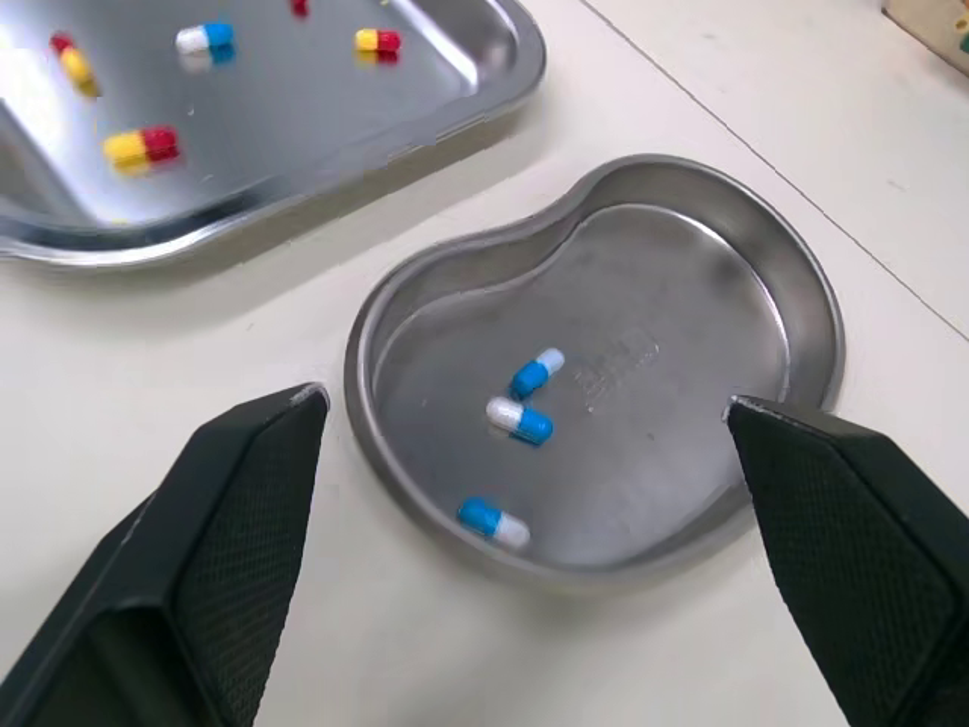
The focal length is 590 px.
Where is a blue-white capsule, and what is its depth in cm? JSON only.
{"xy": [523, 423], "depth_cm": 18.3}
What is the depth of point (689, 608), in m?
0.167
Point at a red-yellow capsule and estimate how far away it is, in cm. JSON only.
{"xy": [153, 144], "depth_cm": 19.3}
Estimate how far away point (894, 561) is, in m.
0.063
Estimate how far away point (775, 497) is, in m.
0.087
